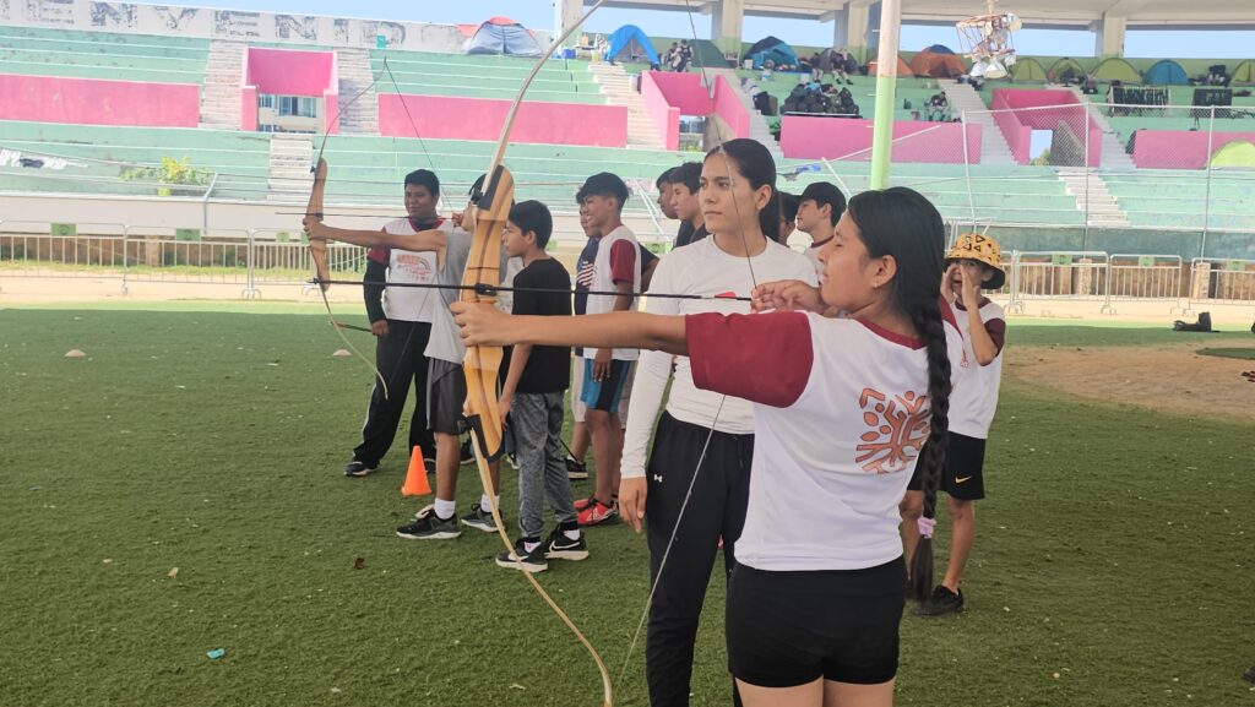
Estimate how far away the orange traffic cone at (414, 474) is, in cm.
558.6
